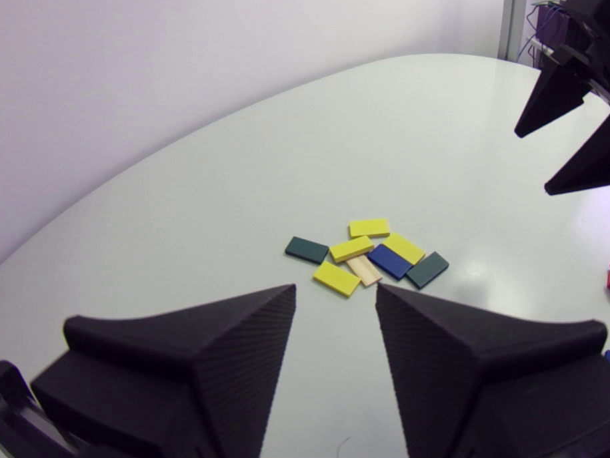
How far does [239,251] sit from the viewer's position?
33.4 cm

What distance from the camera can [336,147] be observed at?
0.443 metres

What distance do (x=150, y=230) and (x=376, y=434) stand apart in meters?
0.363

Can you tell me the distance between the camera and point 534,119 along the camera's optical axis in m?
0.192

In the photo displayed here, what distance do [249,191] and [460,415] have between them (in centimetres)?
37.3

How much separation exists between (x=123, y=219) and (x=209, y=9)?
407mm

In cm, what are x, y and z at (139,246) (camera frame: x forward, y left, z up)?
(36.4, 22.4, -2.6)

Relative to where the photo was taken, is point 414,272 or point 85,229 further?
point 85,229

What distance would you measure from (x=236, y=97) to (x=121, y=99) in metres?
0.246

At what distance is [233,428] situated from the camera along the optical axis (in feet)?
0.261

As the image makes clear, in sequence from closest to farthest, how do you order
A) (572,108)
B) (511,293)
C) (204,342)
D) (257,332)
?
(204,342) → (257,332) → (572,108) → (511,293)

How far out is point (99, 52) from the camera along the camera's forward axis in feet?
1.214

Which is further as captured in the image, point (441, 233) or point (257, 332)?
point (441, 233)

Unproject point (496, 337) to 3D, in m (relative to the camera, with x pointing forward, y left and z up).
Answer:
(0.062, -0.047, -0.028)

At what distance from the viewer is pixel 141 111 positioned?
19.14 inches

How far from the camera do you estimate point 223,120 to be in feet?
1.859

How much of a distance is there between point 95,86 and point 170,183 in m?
0.247

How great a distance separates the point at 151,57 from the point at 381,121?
1.437 ft

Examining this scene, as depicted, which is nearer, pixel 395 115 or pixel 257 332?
pixel 257 332

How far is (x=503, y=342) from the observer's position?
58 mm

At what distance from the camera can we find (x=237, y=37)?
510 mm

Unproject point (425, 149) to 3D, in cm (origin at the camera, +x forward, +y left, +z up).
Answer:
(41.0, -17.5, 11.6)

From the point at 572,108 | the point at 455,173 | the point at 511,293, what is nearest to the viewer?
the point at 572,108
